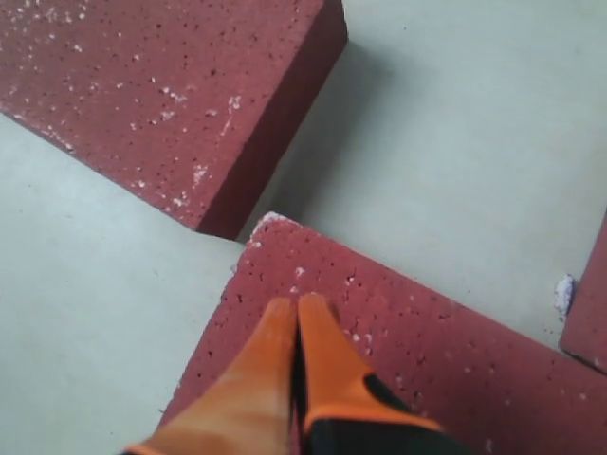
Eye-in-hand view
vertical offset of the lone brick near (x=162, y=95) from the tool axis in the end effector's frame? up by 4.7 cm
How far should you strafe to line up with the lone brick near (x=162, y=95)? left by 5.7 cm
gripper pushed 5.5 cm where it points... still short of the lone brick near (x=162, y=95)? yes
